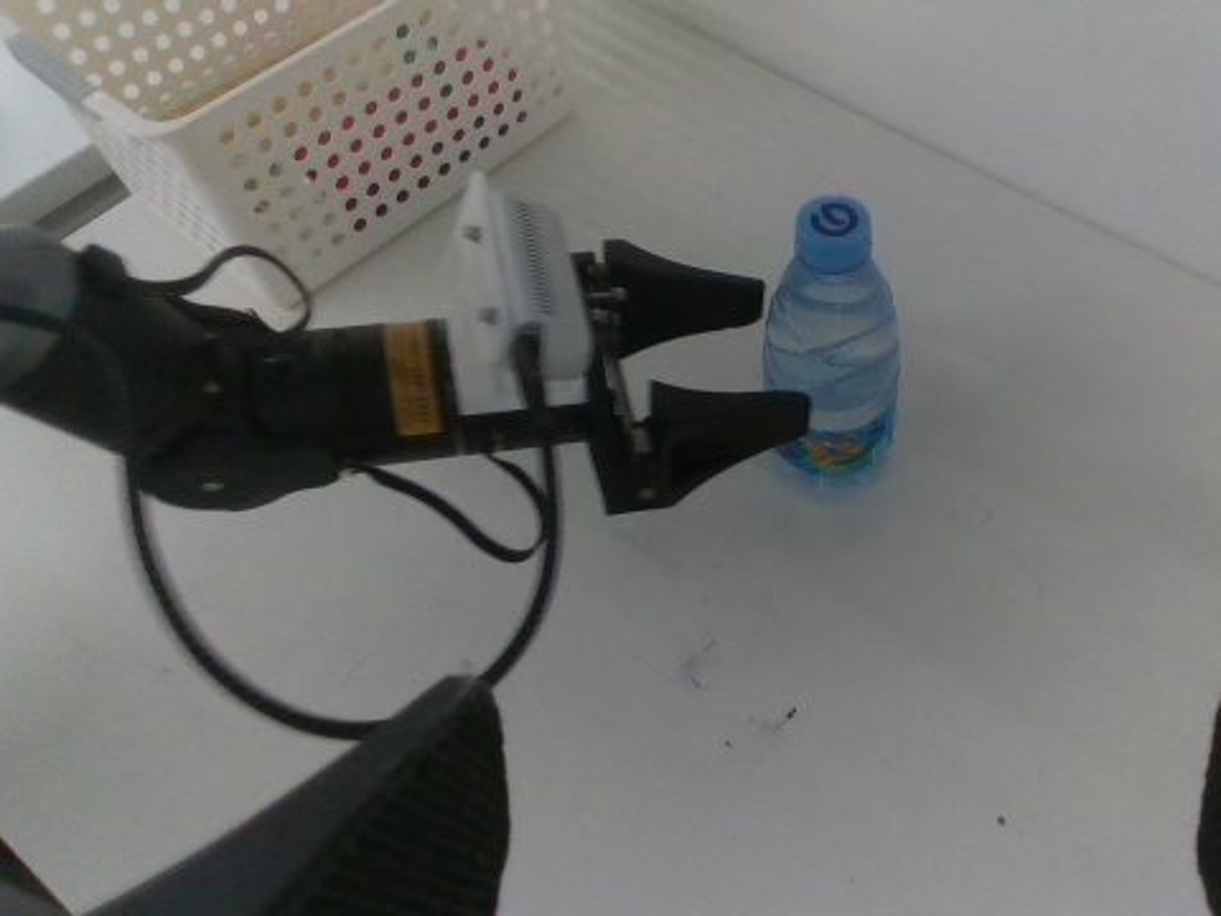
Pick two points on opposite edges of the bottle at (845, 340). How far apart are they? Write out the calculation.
Real span ≈ 5.9 cm
Edge pixels: (764, 340), (899, 340)
Apparent span = 899 - 764 = 135 px
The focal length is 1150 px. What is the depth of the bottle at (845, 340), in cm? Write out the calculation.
Distance from the camera = focal length · real span / apparent span = 1150 · 5.9 / 135 = 50.3 cm
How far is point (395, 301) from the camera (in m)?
0.654
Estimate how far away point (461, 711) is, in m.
0.107
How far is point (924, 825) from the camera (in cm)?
48.1
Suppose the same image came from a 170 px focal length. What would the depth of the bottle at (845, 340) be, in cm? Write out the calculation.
Distance from the camera = focal length · real span / apparent span = 170 · 5.9 / 135 = 7.4 cm
